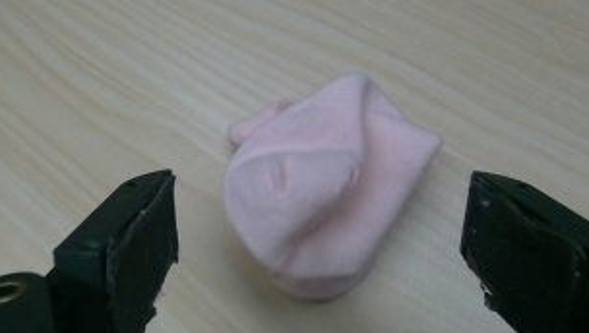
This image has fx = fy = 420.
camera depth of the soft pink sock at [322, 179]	13.9cm.
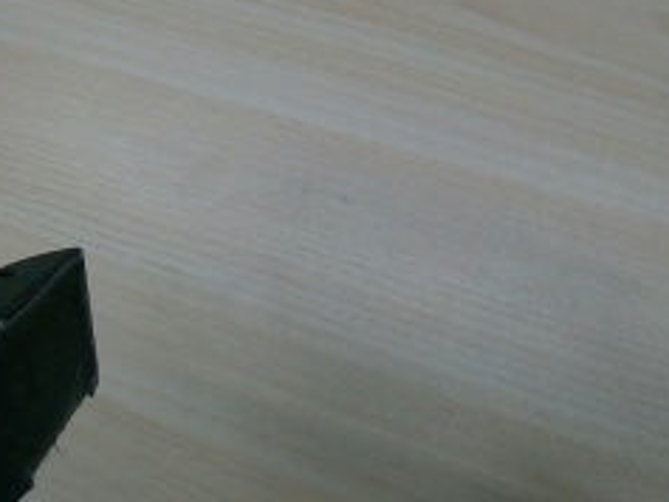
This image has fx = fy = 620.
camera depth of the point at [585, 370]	13.3cm.
